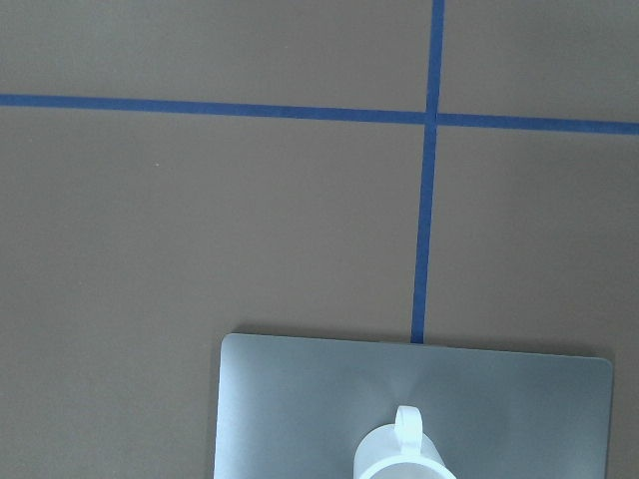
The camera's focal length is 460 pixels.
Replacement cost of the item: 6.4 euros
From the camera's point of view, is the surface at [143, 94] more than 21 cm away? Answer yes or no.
yes
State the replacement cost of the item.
The replacement cost is 6.4 euros.
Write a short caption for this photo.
White rounded object on a grey panel
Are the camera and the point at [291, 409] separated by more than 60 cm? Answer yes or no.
no
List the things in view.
White cup-like object, flat grey panel, blue lines
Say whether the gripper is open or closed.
No gripper fingers are visible, so it can't be told.
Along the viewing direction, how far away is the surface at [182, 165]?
38.5 cm.
